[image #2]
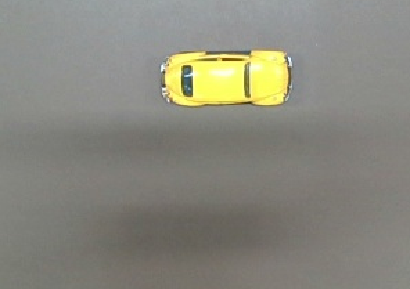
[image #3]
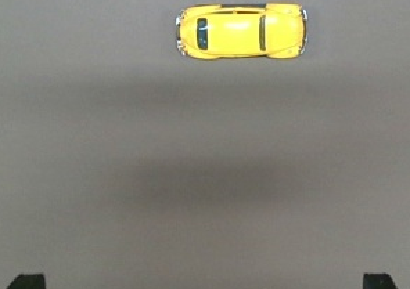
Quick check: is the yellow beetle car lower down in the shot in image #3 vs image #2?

no

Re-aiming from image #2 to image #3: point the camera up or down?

down

